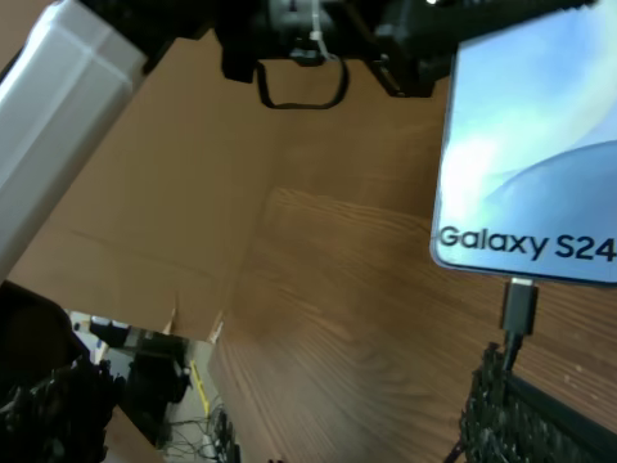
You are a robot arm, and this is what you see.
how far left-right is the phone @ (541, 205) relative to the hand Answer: 9.9 centimetres to the right.
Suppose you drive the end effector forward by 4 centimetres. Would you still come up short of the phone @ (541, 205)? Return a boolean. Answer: True
